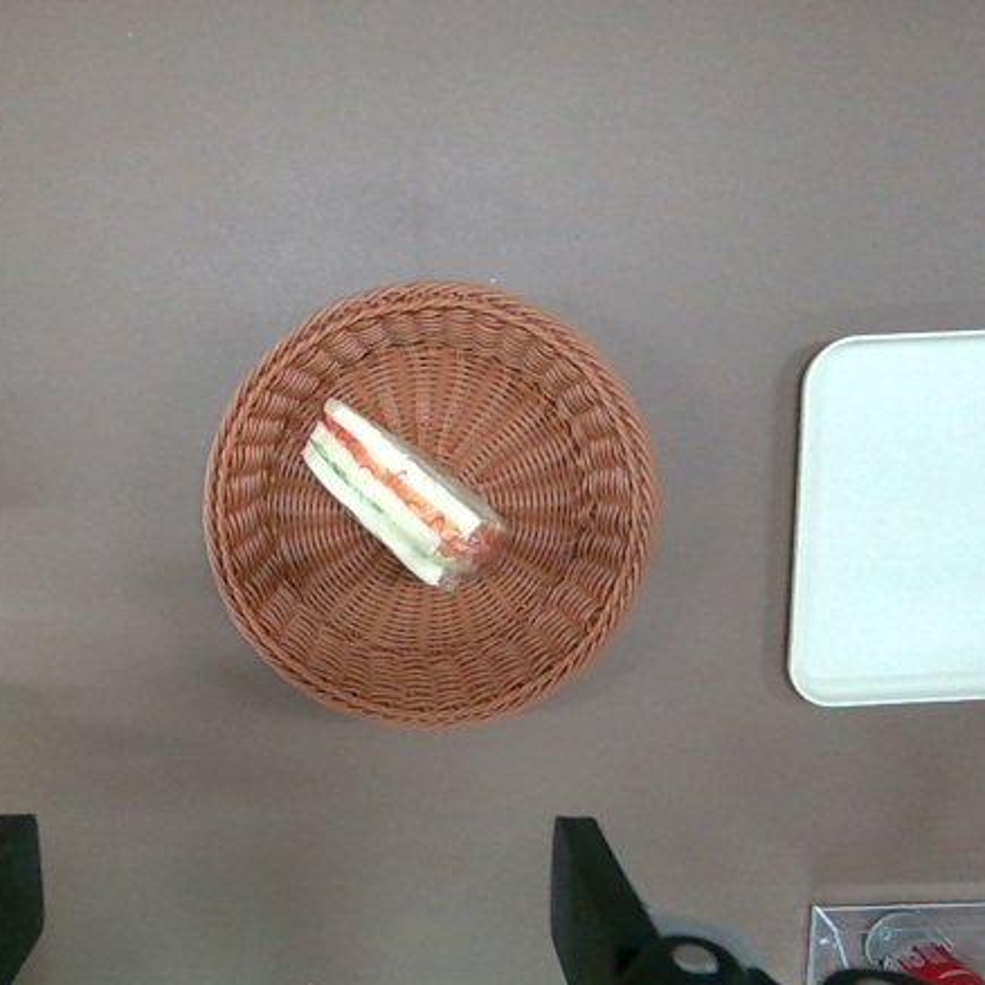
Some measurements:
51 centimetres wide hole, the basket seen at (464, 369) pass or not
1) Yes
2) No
1)
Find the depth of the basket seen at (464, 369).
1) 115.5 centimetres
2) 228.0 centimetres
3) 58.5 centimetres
3)
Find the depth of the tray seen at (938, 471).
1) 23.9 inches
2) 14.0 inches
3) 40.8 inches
1)
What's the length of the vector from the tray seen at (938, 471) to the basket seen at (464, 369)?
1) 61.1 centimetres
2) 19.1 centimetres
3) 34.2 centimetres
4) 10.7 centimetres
3)
